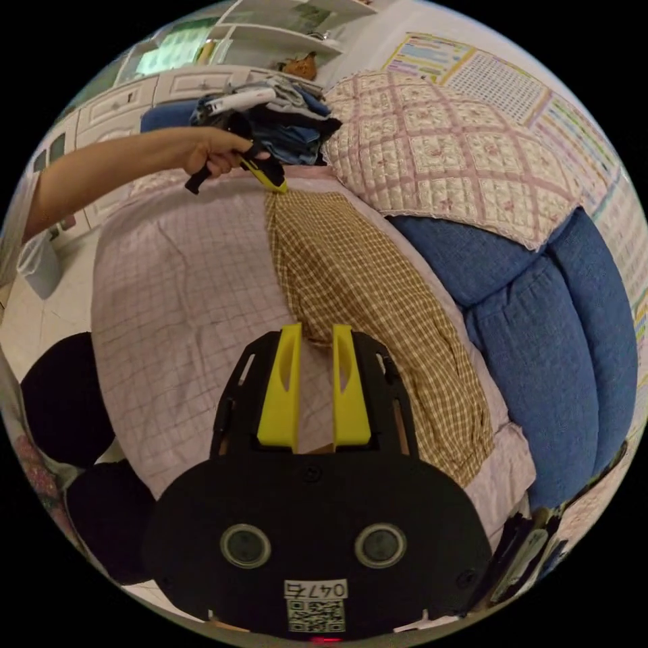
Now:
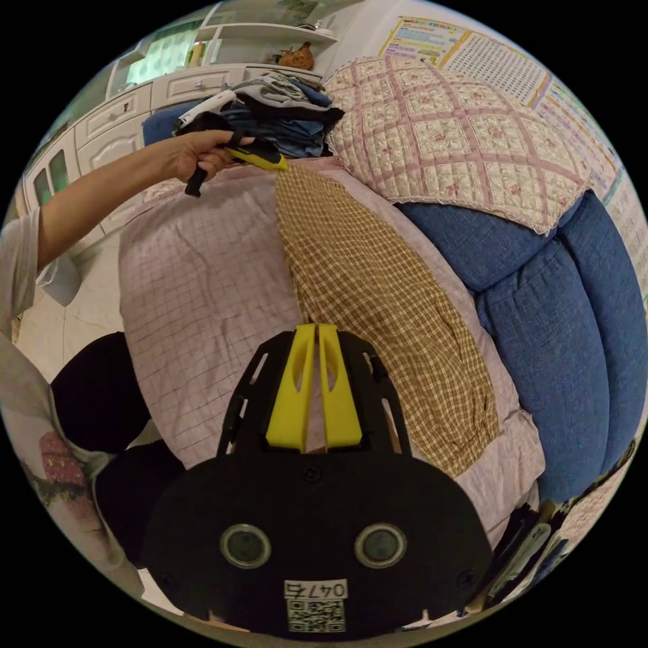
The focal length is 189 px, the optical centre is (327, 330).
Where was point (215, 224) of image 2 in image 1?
[200, 222]
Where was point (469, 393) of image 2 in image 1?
[469, 410]
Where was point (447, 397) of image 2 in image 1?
[447, 415]
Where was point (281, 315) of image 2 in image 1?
[265, 324]
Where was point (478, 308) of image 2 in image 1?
[467, 323]
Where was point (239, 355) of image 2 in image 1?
[214, 369]
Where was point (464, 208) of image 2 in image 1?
[457, 223]
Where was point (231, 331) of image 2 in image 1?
[207, 340]
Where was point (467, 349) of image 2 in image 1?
[463, 365]
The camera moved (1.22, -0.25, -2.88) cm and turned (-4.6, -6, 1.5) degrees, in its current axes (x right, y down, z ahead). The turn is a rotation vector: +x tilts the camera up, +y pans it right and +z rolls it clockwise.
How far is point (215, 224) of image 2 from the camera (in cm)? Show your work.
Same point in image 1: (200, 222)
Lens distortion: too large to triangulate
Estimated depth ≈ 28.7 cm
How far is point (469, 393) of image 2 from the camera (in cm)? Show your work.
Same point in image 1: (469, 410)
Lens distortion: too large to triangulate
Estimated depth ≈ 21.7 cm
